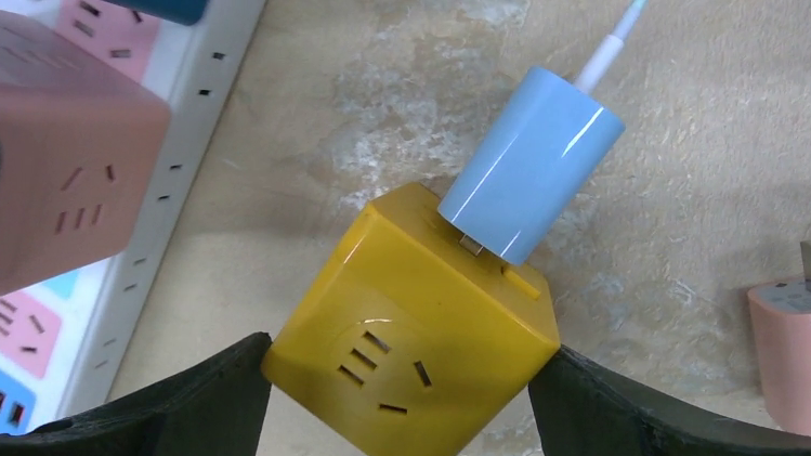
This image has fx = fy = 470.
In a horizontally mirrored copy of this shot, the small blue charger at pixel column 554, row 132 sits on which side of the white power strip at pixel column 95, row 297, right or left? left
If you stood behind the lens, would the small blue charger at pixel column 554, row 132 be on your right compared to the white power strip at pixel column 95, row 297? yes
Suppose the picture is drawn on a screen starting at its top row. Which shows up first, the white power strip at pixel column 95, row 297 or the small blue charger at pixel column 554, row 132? the small blue charger
